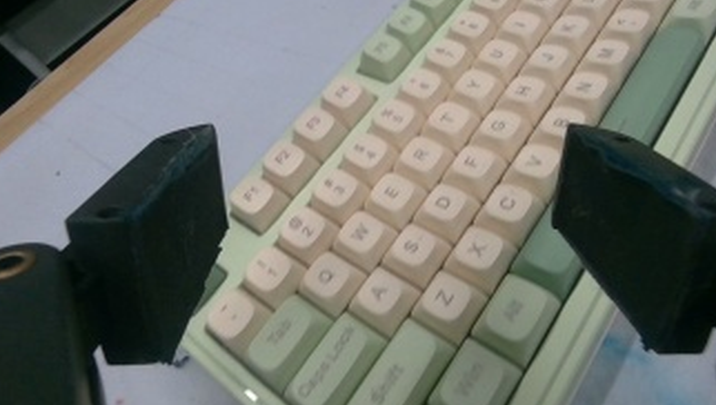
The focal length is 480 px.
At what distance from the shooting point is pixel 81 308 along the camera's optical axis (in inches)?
2.72

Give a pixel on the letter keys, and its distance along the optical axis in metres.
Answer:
(416,221), 0.166 metres

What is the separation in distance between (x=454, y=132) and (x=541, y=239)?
53mm

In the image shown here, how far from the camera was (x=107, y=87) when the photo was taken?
34.3 cm

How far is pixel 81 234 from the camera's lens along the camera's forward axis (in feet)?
0.23

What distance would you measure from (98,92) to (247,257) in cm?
23.8

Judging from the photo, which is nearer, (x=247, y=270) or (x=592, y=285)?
(x=592, y=285)

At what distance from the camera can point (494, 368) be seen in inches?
5.19

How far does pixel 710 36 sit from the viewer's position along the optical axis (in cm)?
17.7

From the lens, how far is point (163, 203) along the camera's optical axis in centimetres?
8.0

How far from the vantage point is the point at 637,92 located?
0.546 ft

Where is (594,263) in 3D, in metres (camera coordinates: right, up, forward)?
(0.046, -0.012, 0.093)

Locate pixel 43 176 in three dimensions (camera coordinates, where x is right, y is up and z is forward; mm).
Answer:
(-199, 16, 305)

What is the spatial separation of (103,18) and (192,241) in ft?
5.66

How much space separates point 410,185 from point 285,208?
49mm

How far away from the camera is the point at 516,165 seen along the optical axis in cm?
16.3

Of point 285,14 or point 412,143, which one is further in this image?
point 285,14

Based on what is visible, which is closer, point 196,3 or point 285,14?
point 285,14
